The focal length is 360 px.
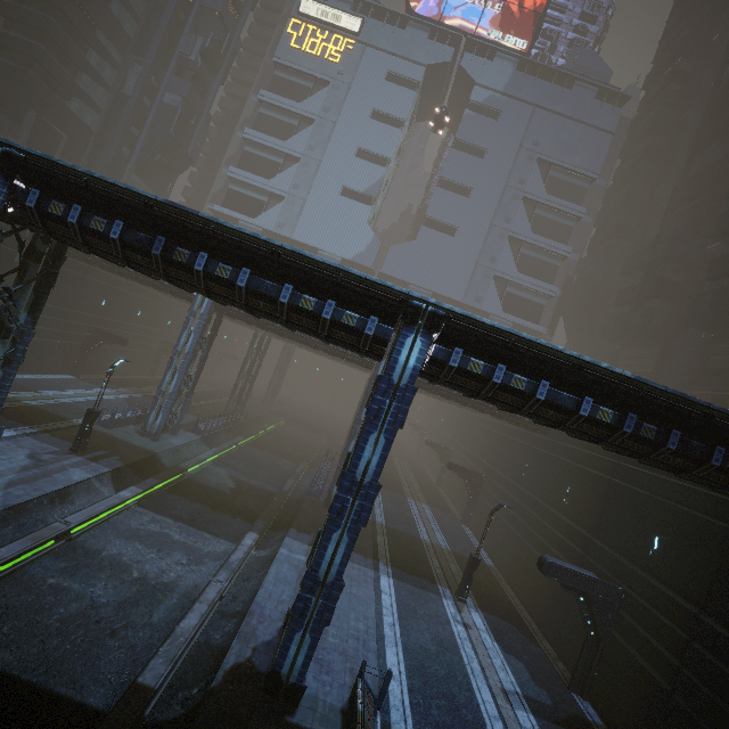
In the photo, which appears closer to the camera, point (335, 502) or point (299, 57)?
point (335, 502)

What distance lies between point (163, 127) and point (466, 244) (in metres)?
42.8

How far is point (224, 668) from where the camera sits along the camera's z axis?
422 inches

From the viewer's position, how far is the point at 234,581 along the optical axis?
16016 millimetres

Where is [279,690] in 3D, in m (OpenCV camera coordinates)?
(-2.40, 9.23, 10.30)

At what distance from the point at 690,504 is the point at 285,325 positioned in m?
16.9

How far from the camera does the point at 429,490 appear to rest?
41812 millimetres

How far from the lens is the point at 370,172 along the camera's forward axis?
51875 millimetres

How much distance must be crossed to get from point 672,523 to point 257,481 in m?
25.1

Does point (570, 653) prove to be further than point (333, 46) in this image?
No

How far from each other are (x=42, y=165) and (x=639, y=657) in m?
26.6

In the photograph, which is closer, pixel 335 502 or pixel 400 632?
pixel 335 502

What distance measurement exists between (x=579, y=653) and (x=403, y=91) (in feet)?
208

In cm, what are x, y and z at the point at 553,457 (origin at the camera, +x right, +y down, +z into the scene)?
(1260, 620, 2436)

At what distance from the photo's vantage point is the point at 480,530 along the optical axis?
3122 centimetres

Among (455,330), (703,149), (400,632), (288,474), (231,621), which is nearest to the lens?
(455,330)

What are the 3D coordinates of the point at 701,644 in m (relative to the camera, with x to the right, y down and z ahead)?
(11.41, 9.48, 12.35)

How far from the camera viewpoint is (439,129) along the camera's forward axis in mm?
47938

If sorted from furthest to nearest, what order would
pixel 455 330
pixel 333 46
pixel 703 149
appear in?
pixel 333 46, pixel 703 149, pixel 455 330

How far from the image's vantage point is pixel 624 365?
4356 cm

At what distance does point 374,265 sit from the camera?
55.0m

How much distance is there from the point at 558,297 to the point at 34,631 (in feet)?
199

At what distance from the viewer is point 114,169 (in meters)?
44.6
